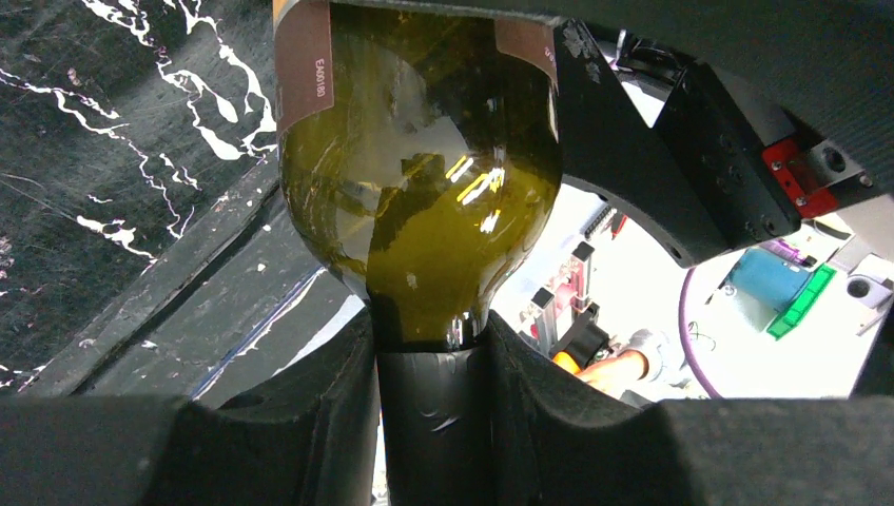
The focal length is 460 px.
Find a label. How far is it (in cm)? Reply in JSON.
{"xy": [303, 37], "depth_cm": 9.7}
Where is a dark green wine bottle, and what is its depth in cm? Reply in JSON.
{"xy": [420, 163], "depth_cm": 9.2}
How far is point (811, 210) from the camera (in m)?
0.106
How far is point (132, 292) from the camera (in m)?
0.247
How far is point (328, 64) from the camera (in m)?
0.094
